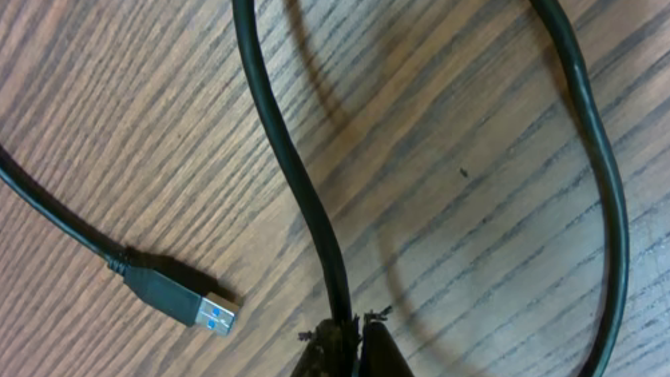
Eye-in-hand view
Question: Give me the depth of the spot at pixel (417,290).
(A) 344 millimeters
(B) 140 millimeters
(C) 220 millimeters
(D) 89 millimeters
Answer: (B) 140 millimeters

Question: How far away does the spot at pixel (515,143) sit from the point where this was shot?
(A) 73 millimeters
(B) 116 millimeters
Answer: (B) 116 millimeters

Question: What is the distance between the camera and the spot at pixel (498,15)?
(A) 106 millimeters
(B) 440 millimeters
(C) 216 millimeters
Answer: (A) 106 millimeters

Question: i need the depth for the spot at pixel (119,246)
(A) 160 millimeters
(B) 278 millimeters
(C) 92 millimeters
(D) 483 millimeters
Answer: (A) 160 millimeters

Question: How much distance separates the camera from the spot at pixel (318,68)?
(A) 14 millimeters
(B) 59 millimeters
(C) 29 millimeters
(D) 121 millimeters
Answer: (D) 121 millimeters

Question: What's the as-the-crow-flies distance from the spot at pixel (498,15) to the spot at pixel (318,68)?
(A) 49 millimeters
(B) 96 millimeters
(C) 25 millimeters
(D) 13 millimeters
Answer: (A) 49 millimeters

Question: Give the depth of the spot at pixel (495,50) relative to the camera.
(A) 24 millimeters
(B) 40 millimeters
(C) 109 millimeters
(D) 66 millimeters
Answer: (C) 109 millimeters

